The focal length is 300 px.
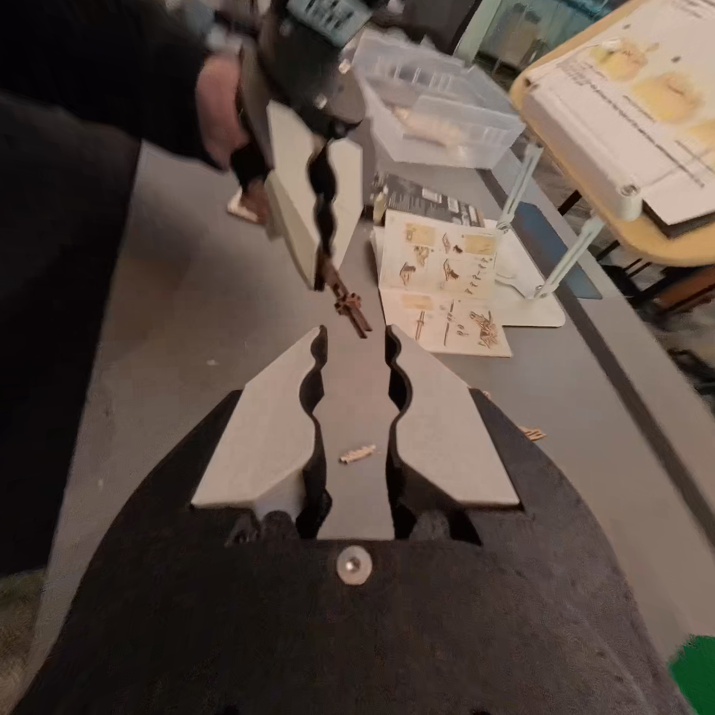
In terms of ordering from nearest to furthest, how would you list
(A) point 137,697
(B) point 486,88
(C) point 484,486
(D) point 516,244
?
(A) point 137,697 → (C) point 484,486 → (D) point 516,244 → (B) point 486,88

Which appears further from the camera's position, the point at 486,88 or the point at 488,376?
the point at 486,88

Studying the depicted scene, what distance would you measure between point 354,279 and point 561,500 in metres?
0.321

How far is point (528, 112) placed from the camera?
0.354 metres

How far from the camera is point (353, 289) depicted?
13.67 inches

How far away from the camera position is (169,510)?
0.199ft

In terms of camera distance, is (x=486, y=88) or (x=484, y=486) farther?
(x=486, y=88)

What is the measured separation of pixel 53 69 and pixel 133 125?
0.049 meters

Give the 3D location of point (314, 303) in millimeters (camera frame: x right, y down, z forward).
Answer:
(-45, -58, 319)

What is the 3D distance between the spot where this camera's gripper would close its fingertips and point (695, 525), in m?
0.459

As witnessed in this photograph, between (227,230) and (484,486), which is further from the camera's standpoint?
(227,230)

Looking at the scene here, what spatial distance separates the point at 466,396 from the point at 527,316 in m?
0.395

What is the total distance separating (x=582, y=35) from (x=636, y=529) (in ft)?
1.855

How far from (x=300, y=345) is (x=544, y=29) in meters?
6.011

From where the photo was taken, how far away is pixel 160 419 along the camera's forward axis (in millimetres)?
219

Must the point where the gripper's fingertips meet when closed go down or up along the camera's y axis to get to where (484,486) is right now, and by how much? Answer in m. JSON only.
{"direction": "down", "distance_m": 0.043}

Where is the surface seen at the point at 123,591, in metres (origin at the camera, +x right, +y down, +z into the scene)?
(-0.038, 0.038, 0.049)

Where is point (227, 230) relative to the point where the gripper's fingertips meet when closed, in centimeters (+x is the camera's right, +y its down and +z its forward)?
(-14.5, -12.6, 18.0)

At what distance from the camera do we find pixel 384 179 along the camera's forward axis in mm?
437

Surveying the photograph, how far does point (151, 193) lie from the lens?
32.5 centimetres

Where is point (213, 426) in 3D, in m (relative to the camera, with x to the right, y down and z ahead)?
(-0.038, 0.018, 0.080)

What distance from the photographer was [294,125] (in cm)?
17.2

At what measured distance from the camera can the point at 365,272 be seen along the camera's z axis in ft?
1.205

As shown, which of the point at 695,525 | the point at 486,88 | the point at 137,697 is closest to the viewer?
the point at 137,697

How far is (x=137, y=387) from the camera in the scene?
0.225 m

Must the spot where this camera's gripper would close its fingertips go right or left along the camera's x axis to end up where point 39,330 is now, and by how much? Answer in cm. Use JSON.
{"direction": "left", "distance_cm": 23.2}

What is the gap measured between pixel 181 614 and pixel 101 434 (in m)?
0.218
